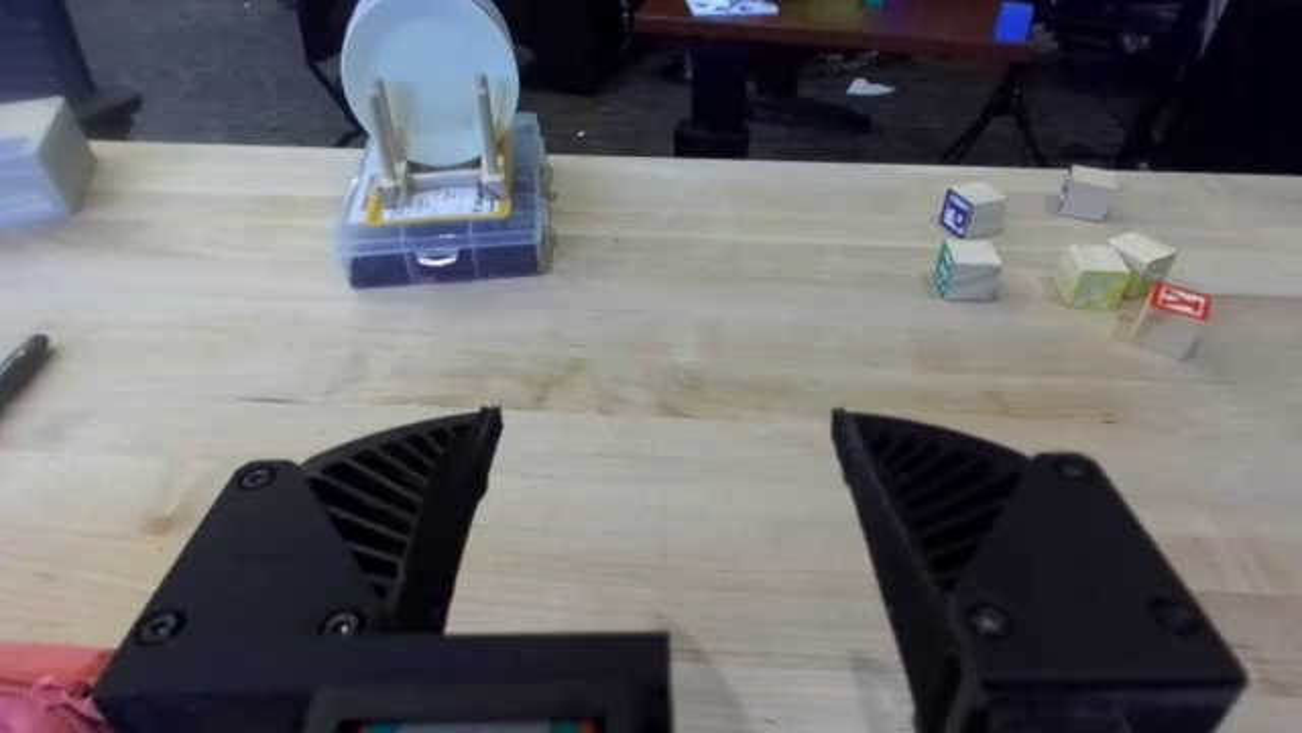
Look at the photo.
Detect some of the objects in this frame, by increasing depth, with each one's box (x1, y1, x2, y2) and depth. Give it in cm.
black marker: [0, 334, 51, 409], 41.9 cm
wooden letter block: [1123, 283, 1210, 360], 43.1 cm
wooden letter block: [1052, 244, 1131, 309], 46.3 cm
wooden letter block: [1109, 232, 1176, 299], 46.6 cm
wooden letter block: [934, 240, 1001, 301], 46.9 cm
clear plastic case: [336, 114, 549, 289], 48.5 cm
white plate: [342, 0, 519, 167], 49.2 cm
wooden letter block: [940, 181, 1007, 238], 52.8 cm
white box: [0, 98, 96, 226], 54.8 cm
wooden letter block: [1058, 165, 1117, 222], 55.6 cm
brown wooden desk: [637, 0, 1033, 157], 133.1 cm

